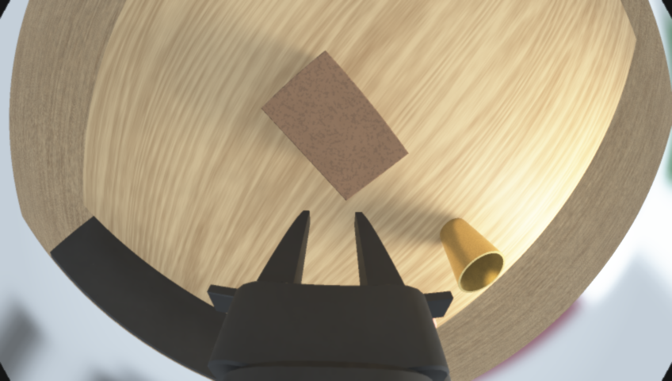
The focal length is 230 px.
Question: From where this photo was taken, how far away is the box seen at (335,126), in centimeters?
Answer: 17.3

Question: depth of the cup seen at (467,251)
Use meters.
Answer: 0.241

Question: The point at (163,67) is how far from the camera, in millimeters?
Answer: 220

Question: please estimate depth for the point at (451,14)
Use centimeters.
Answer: 19.9

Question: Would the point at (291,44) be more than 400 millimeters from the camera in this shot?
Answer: No

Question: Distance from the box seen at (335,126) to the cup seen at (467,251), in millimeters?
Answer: 208

